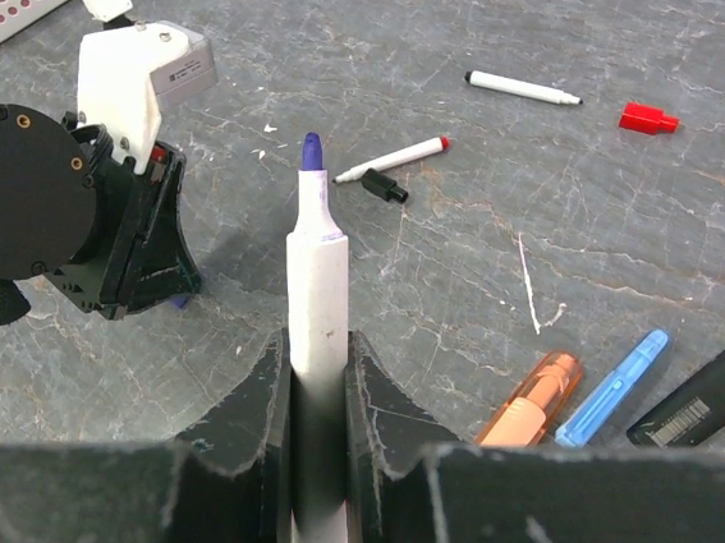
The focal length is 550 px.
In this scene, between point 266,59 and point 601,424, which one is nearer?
point 601,424

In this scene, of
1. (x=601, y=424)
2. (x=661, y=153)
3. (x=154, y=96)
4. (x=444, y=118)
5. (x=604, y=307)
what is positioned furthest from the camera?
(x=444, y=118)

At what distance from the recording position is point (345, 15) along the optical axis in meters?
0.480

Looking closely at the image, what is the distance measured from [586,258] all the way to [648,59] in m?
0.169

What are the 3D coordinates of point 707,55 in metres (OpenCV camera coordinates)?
(0.240, -0.151, 0.400)

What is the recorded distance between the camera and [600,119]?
391mm

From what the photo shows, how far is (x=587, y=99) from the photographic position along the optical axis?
400mm

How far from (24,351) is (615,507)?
17.31 inches

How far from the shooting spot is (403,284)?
0.360m

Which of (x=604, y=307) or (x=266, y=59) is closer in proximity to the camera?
(x=604, y=307)

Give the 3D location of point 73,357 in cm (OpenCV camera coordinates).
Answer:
(-20.4, 6.0, 37.5)

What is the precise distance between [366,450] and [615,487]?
46mm

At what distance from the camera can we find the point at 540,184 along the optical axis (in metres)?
0.376

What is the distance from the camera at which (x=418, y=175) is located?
1.296 ft

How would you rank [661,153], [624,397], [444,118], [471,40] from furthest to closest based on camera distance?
[471,40], [444,118], [661,153], [624,397]

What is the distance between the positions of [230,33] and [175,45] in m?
0.264

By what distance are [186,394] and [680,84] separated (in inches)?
15.52

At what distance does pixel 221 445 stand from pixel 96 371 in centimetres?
33.9

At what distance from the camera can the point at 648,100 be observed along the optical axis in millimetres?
391

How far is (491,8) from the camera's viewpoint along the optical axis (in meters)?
0.456

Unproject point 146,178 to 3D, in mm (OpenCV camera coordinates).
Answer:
(-108, -47, 270)

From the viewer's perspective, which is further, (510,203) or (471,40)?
(471,40)

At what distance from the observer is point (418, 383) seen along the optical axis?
33.0 cm
